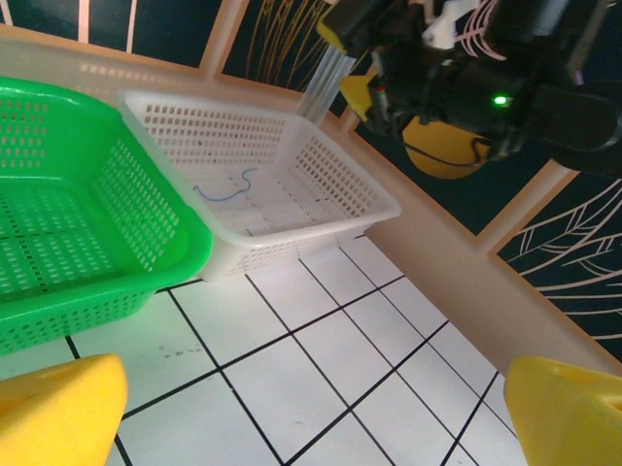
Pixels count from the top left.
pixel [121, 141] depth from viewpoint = 392 mm
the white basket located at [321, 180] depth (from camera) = 653 mm
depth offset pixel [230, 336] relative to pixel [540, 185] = -186 mm
